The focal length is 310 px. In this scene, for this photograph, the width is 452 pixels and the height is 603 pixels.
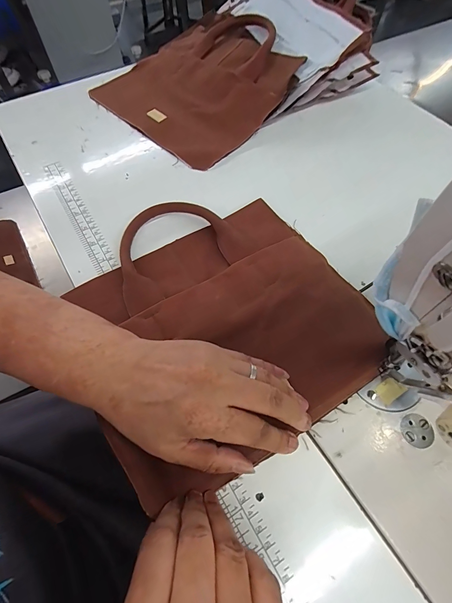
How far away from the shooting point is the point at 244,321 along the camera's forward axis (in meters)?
0.273

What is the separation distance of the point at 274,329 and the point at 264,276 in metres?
0.056

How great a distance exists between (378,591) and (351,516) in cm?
4.1

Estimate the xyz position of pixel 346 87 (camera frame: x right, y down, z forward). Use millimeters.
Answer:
(178, -315, 457)

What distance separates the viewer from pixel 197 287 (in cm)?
29.3

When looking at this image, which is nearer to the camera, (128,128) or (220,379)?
(220,379)

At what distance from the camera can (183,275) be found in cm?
30.2

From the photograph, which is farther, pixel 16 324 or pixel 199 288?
pixel 199 288

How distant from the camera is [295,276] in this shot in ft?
0.960

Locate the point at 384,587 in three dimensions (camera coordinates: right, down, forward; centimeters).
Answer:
(10.0, 18.0, 19.6)

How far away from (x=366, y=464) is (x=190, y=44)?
0.610 m

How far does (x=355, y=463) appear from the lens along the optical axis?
23.1 centimetres

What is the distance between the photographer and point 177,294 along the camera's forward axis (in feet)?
0.946

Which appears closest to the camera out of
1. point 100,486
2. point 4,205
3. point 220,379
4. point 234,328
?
point 220,379

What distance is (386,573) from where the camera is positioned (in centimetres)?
19.9

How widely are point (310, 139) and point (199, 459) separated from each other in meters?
0.404

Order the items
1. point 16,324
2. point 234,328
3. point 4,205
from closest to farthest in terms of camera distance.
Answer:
point 16,324 → point 234,328 → point 4,205

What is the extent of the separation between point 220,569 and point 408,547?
137 mm

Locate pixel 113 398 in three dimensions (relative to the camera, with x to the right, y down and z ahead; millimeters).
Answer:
(-75, 64, 205)

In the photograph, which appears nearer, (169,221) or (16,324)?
(16,324)

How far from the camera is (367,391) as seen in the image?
256mm

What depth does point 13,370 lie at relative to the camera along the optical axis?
0.731 feet

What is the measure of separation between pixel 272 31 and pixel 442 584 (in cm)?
62.4
